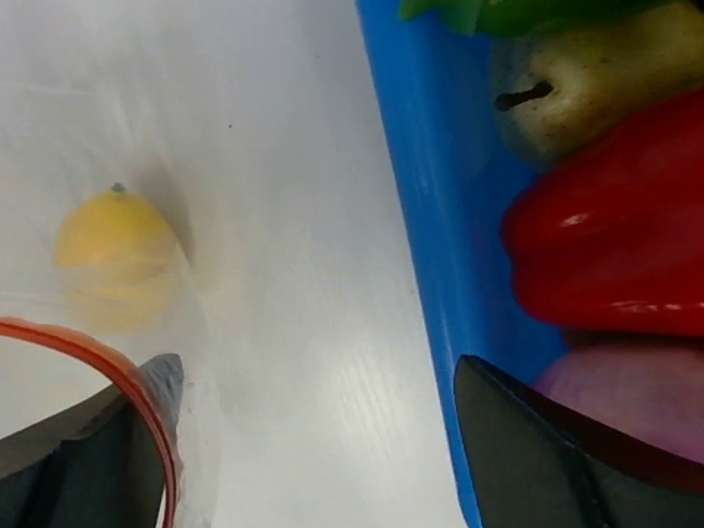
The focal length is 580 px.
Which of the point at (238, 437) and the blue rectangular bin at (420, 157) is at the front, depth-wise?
the blue rectangular bin at (420, 157)
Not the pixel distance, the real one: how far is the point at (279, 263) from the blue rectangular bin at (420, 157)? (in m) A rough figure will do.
Around 0.17 metres.
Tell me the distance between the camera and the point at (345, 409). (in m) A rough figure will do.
The point at (345, 409) sits about 0.33 metres away.
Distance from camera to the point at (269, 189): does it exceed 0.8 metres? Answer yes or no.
no
